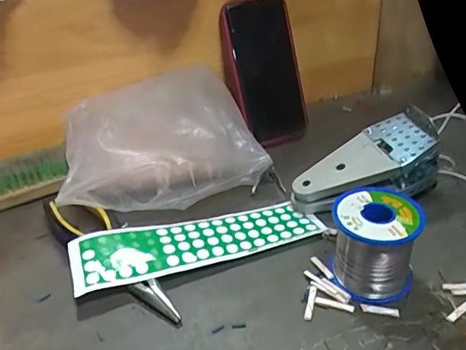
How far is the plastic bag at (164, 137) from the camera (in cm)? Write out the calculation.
Endpoints: (55, 203), (255, 139)
True size: about 21.9 cm
Size in the image = sqrt((255 - 55)^2 + (203 - 139)^2) = 210 px
Focal length: about 470 px
Distance from the camera = focal length * true size / size in the image = 470 * 21.9 / 210 = 49.0 cm
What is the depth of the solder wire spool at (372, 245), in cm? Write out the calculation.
Endpoints: (377, 187), (377, 303)
True size: about 9.1 cm
Size in the image = 303 - 187 = 116 px
Distance from the camera = focal length * true size / size in the image = 470 * 9.1 / 116 = 36.9 cm
